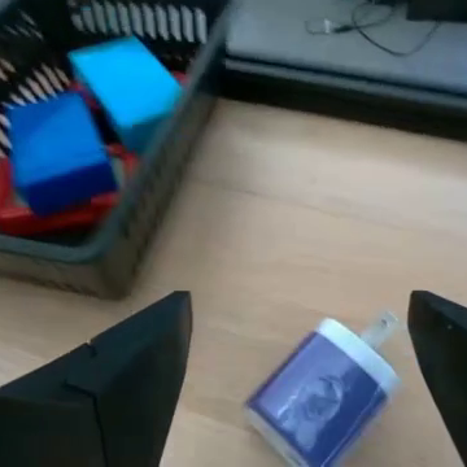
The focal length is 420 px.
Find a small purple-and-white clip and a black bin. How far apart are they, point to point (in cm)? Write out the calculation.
Small purple-and-white clip: at (324, 389), depth ≈ 11.0 cm
Black bin: at (117, 249), depth ≈ 12.2 cm
Gap across the image ≈ 6.9 cm
Depth gap = 12.2 - 11.0 = 1.2 cm
Straight-line distance = √(gap across the image² + depth gap²) = √(6.9² + 1.2²) = 7.0 cm
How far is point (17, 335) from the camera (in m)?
0.155
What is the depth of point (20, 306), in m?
0.162
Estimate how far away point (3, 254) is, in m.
0.120
